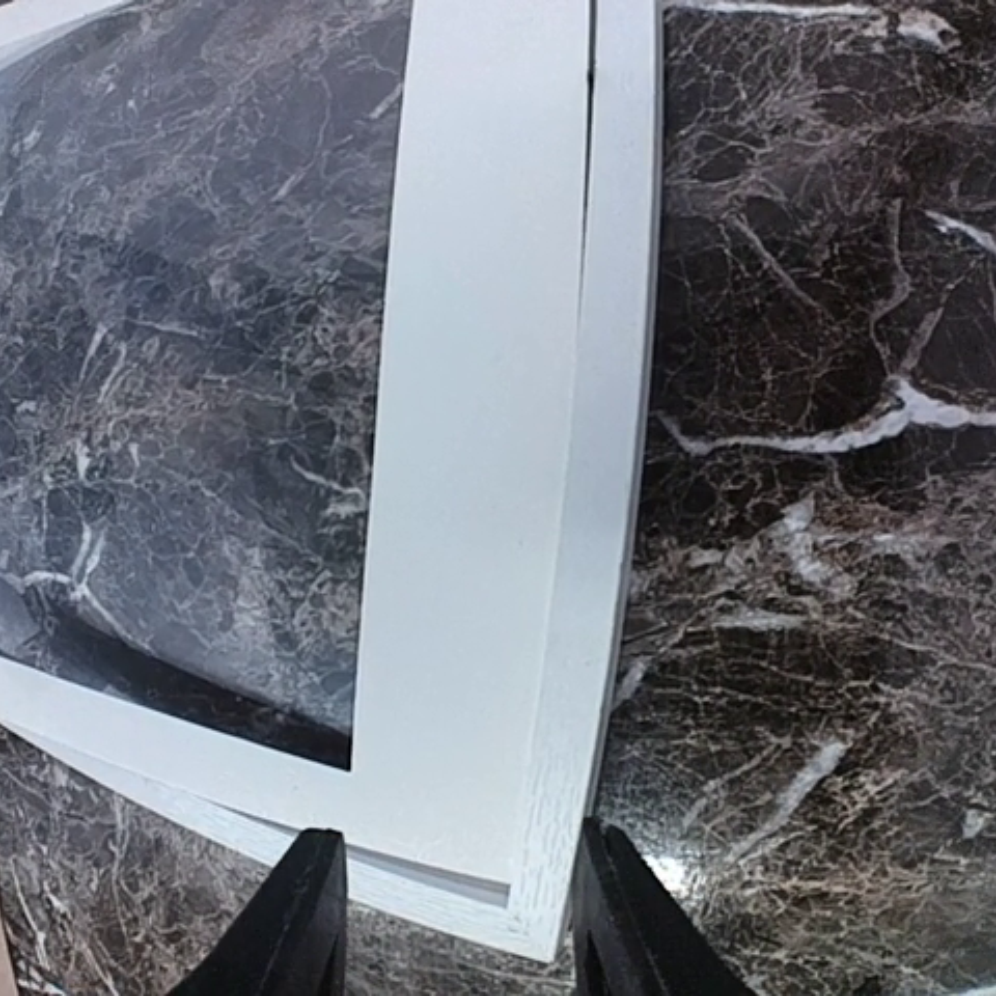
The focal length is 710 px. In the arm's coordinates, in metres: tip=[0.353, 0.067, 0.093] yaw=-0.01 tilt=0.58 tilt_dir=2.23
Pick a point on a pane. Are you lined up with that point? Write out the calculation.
Pane: pixel (125, 310)
Going straight down, the gripper lands at: (578, 718)
Offset right in the image ~ -0.161 m
Offset up in the image ~ 0.120 m
Image right, in the arm's axes = (cos(yaw), sin(yaw)) = (cos(-0.01), sin(-0.01)) = (1.000, -0.010)
Image up, in the arm's axes = (-sin(yaw), cos(yaw)) = (0.010, 1.000)
Move = offset right * image right + offset up * image up = -0.161 * (1.000, -0.010) + 0.120 * (0.010, 1.000) = (-0.160, 0.122) m
Goal = tip + move = (0.353, 0.067) + (-0.160, 0.122) = (0.193, 0.189) m
Length of the move = sqrt((-0.160)**2 + 0.122**2) = 0.201 m
Lined up (within 0.02 m)? 0.201 >= 0.02, so no
